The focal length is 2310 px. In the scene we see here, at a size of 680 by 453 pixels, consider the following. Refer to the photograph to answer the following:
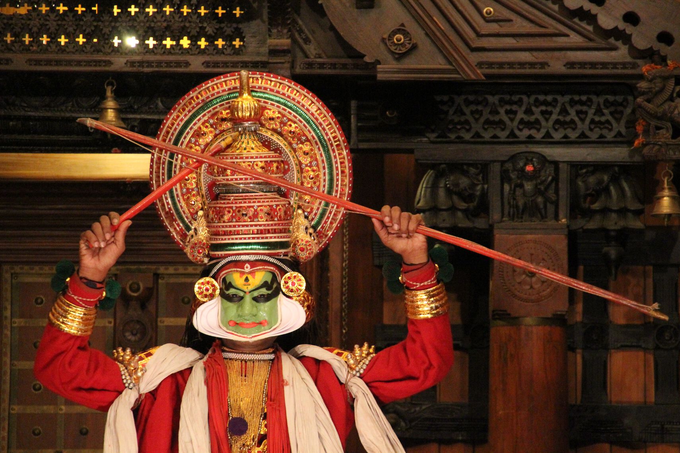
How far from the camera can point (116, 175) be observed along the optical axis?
9.62m

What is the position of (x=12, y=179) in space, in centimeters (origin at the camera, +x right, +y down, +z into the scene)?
(-135, -20, 956)

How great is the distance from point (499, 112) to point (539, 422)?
1.24 meters

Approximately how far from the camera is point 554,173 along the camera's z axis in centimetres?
904

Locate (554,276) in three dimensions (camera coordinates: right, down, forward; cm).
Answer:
(69, 16, 744)

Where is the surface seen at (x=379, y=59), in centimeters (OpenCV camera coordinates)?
(15, -63, 877)

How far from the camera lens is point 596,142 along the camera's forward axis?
9.04 meters

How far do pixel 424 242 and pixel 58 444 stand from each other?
3.09 metres

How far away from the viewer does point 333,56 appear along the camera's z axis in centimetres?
932

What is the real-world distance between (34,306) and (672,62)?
125 inches

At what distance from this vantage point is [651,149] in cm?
875

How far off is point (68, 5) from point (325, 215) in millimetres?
1925

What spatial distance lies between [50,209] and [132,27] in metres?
1.12

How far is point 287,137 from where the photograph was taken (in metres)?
7.82

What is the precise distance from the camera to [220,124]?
7836 mm

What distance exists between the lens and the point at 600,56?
8.84 metres

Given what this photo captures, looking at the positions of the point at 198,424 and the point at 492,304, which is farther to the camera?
the point at 492,304

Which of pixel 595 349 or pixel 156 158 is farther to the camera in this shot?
pixel 595 349

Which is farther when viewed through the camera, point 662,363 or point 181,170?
point 662,363

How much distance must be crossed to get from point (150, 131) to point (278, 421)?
235cm

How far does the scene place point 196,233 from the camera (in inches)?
306
